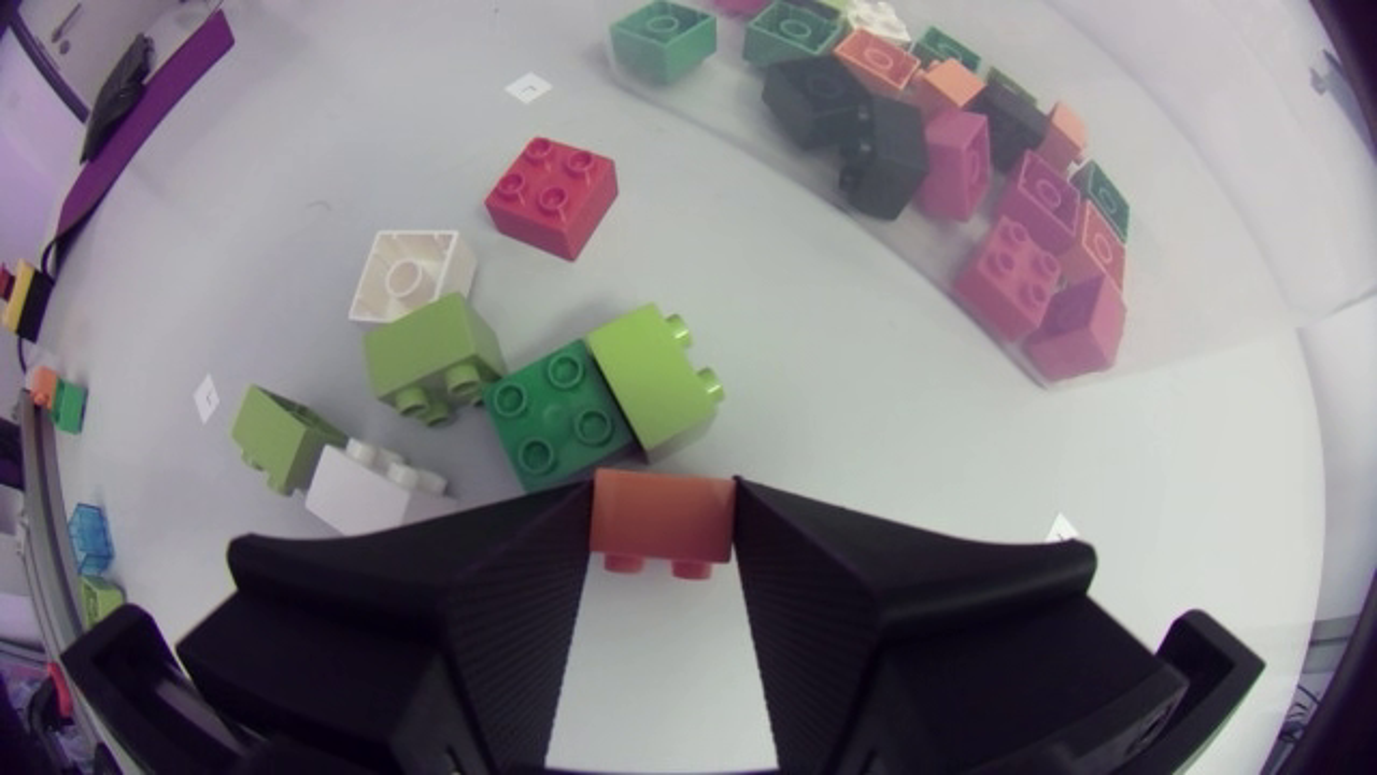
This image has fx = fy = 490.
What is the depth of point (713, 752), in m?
0.111
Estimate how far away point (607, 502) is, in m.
0.101
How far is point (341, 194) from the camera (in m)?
0.168
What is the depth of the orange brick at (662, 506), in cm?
10.5
